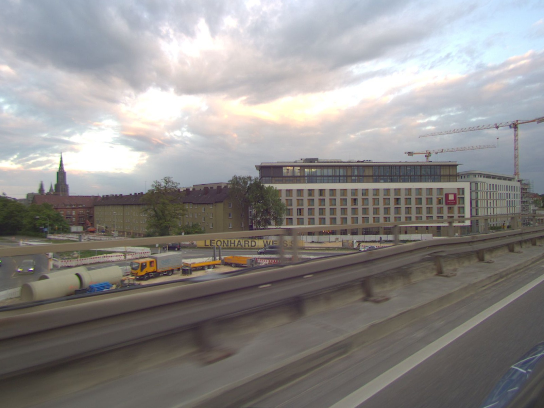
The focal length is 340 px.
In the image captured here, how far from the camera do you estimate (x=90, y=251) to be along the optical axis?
6242 cm

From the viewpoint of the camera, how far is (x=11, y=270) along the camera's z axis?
4685cm

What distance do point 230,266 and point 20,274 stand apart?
1161 inches

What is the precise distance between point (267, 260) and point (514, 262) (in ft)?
154

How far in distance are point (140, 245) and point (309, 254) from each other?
38.7 meters

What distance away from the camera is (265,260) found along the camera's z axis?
54032 millimetres

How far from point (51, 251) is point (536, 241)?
6553 centimetres

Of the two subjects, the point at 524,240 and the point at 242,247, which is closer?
the point at 524,240

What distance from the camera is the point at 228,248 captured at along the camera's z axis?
74.7m

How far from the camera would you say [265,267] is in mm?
51934

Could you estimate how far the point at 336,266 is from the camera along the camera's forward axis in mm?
54190

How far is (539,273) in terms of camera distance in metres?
7.55

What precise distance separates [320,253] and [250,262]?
20.7m

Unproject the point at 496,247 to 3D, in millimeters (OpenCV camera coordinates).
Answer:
(5666, 1054, 8921)

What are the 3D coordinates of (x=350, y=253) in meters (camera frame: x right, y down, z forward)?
(15.87, 9.62, 70.01)

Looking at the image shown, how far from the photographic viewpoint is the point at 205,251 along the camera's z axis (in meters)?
69.3

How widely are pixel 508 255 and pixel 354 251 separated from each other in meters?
65.6

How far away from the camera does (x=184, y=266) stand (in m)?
49.4

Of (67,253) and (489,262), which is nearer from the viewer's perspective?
(489,262)

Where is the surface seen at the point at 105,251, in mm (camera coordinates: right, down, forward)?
(-31994, 8739, 63184)

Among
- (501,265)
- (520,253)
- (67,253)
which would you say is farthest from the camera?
(67,253)

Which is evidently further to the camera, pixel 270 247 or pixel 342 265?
pixel 270 247

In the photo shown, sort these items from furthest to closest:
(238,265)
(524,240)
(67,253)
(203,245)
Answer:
(203,245) > (67,253) > (238,265) > (524,240)
